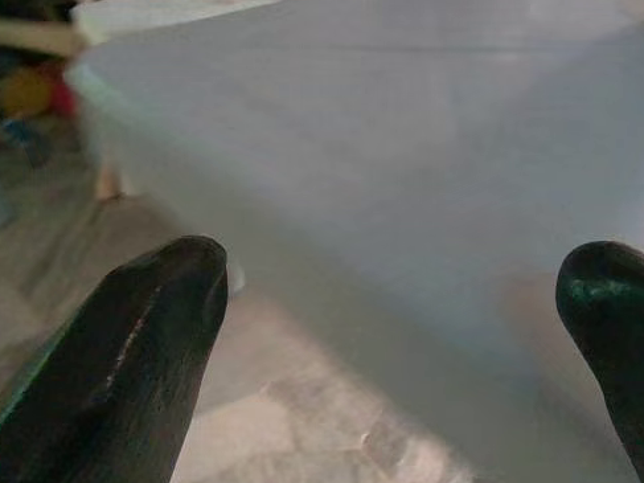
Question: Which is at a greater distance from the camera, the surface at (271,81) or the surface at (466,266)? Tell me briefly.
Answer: the surface at (271,81)

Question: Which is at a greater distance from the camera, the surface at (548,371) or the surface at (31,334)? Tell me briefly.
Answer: the surface at (31,334)

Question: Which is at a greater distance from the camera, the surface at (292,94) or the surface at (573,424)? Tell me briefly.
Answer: the surface at (292,94)

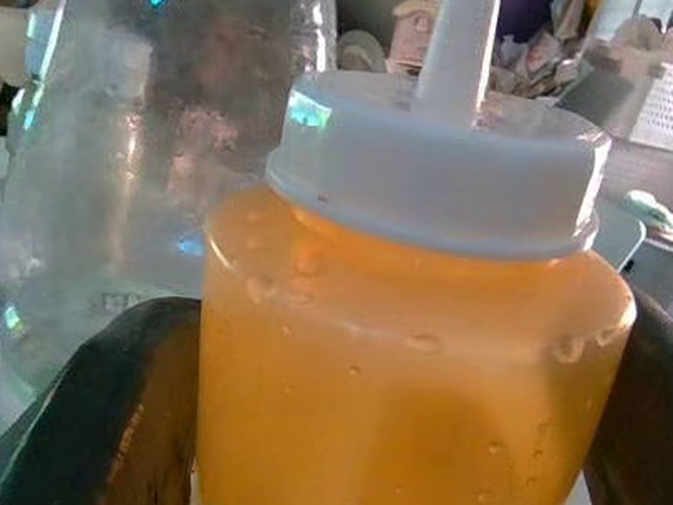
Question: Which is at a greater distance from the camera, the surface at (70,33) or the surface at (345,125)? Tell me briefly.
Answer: the surface at (70,33)

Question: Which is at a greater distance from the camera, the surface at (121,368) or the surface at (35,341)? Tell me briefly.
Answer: the surface at (35,341)

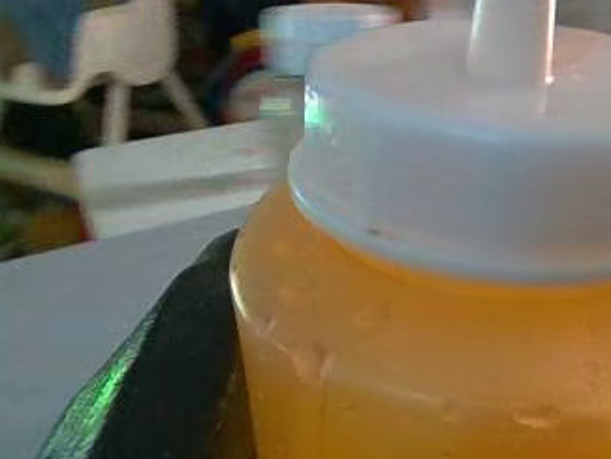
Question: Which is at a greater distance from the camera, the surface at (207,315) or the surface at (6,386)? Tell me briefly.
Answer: the surface at (6,386)

